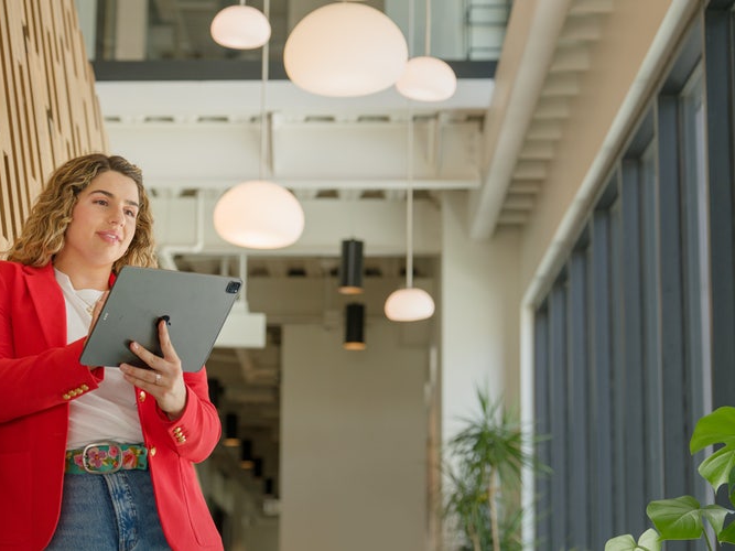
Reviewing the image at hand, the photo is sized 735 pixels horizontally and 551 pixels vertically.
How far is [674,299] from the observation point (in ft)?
16.1

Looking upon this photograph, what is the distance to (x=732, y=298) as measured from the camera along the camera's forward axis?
4020mm

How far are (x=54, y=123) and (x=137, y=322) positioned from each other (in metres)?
1.78

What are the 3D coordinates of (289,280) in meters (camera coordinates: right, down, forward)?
(-0.83, 0.05, 13.19)

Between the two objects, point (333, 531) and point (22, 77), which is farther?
point (333, 531)

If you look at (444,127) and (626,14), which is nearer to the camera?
(626,14)

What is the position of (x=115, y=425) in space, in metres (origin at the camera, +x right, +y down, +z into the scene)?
(-0.45, 0.27, 2.24)

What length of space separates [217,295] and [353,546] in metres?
11.1

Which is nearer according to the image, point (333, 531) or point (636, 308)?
point (636, 308)

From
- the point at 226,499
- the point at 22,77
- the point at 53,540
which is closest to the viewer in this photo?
the point at 53,540

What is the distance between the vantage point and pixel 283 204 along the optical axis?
491 cm

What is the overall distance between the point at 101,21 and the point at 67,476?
20.2ft

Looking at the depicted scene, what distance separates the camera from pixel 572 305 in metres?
7.71

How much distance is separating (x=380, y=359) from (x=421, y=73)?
8500mm

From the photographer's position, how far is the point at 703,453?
4450mm

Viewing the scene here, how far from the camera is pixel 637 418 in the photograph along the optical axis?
570 centimetres

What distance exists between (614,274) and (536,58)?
1231mm

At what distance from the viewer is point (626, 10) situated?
207 inches

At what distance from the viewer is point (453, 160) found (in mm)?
8717

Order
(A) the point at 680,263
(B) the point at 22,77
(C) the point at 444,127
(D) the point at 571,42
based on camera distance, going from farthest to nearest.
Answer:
(C) the point at 444,127 > (D) the point at 571,42 > (A) the point at 680,263 > (B) the point at 22,77

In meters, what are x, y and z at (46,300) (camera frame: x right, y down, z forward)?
(-0.59, 0.05, 2.29)

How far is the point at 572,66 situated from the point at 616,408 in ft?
5.81

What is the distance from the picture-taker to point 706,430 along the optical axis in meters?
2.50
